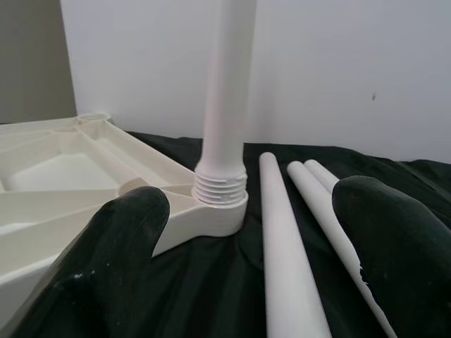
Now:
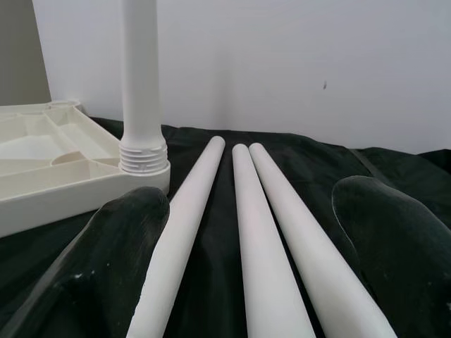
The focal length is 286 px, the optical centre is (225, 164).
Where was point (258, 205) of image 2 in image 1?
hidden
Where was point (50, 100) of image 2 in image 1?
[76, 113]
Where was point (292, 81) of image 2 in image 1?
[339, 92]
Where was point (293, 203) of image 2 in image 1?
hidden
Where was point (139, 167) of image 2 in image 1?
[221, 198]
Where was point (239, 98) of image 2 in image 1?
[282, 111]
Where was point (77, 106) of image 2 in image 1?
[108, 120]
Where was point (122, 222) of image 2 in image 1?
on the gripper
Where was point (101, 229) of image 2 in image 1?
on the gripper
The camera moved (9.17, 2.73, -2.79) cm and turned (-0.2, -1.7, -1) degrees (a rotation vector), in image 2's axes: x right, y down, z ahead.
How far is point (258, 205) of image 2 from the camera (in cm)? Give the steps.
Same point in image 1: hidden, so can't triangulate
Depth by eye ≈ 23.3 cm
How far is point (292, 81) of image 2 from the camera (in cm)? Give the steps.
Same point in image 1: (339, 92)
Lens distortion: small
Without the rotation = (339, 92) rotated by (0.2, 1.7, 1) degrees = (350, 92)
Disparity in x = 350 - 292 = 58 px
Pixels from centre = 350 - 225 = 125 px
Depth = (focal length · move right - pixels from centre · move ahead) / disparity = (286 · 9.17 - 125 · (-2.79)) / 58 = (2622.62 - (-348.75)) / 58 = 2971.37 / 58 = 51.2 cm
